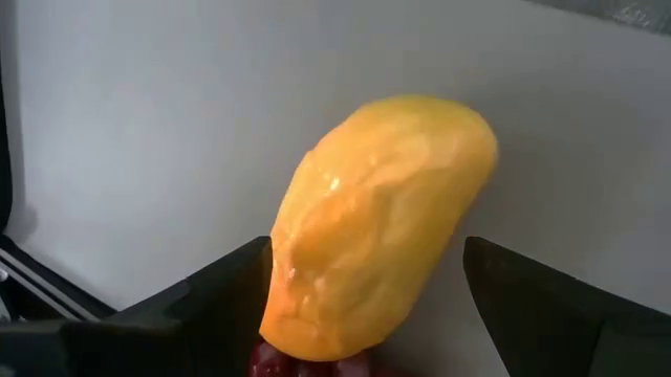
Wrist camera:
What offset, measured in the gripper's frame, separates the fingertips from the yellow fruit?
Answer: 2 millimeters to the right, 12 millimeters up, 7 millimeters back
